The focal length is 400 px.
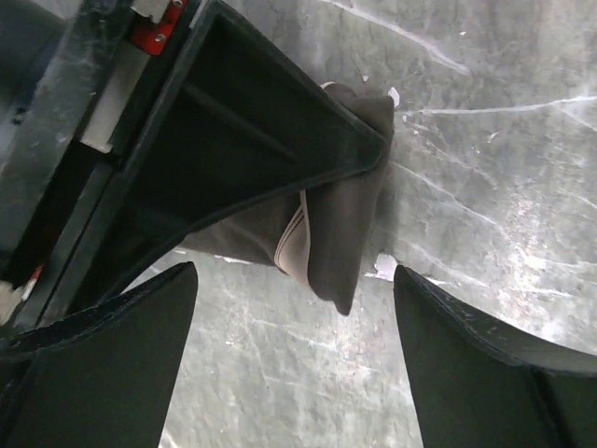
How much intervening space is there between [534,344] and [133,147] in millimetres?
101

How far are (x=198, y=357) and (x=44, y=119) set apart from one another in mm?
169

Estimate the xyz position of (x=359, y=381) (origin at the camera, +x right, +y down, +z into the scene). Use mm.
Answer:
(33, 83, 212)

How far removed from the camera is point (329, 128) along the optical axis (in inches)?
5.47

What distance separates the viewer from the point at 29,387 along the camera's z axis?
6.3 cm

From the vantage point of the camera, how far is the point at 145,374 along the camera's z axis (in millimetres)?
105

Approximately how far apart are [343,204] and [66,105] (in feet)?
0.31

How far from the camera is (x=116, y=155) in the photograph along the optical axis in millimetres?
104

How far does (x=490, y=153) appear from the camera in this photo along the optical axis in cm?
17.6

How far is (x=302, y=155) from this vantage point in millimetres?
137

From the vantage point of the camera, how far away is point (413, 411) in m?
0.21

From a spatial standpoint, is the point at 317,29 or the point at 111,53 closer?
the point at 111,53

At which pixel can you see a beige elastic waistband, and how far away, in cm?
[296, 250], 18.5 cm

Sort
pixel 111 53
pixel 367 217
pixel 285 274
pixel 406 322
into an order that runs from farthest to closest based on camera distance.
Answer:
1. pixel 285 274
2. pixel 367 217
3. pixel 406 322
4. pixel 111 53

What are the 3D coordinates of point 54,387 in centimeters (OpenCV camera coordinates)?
(-4.1, 2.8, 6.9)

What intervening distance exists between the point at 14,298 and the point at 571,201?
0.673 ft

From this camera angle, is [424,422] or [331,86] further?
[331,86]

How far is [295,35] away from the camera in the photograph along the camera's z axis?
0.18 m
